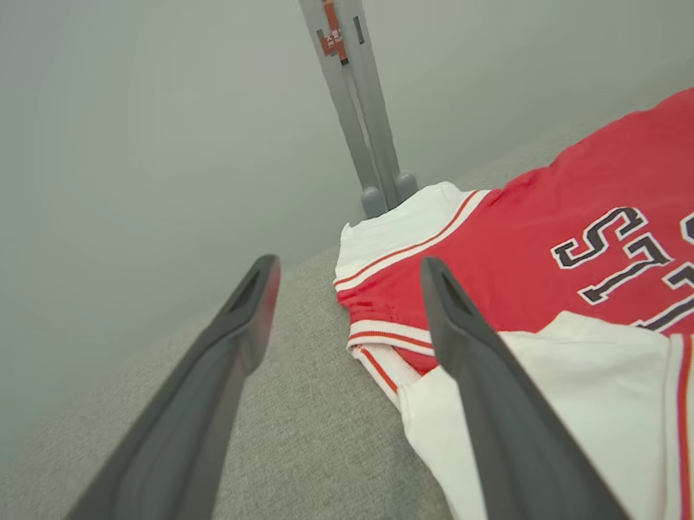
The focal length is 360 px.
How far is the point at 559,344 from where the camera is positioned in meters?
0.18

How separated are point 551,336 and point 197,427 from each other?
18.9cm

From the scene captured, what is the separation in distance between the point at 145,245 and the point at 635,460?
60.7 centimetres

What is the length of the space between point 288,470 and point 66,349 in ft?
1.97

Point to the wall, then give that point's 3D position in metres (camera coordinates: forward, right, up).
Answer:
(58, 144), at (0.435, -0.376, 0.150)

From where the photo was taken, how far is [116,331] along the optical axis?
0.61 m

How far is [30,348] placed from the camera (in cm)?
56.3

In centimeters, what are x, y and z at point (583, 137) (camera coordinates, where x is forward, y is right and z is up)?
(35.1, 23.7, 12.3)

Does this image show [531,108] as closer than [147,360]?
No

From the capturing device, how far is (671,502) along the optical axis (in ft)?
0.45

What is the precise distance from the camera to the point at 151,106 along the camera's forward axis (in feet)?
1.49

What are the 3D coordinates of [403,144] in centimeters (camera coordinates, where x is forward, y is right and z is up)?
(62.6, 10.1, 20.8)

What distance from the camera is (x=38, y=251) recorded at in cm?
49.3

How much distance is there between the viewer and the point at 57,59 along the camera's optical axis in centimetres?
39.1

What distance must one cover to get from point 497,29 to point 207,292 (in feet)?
2.22

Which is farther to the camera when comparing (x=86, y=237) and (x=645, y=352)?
(x=86, y=237)

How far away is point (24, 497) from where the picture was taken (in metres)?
0.24

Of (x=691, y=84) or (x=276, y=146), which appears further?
(x=276, y=146)
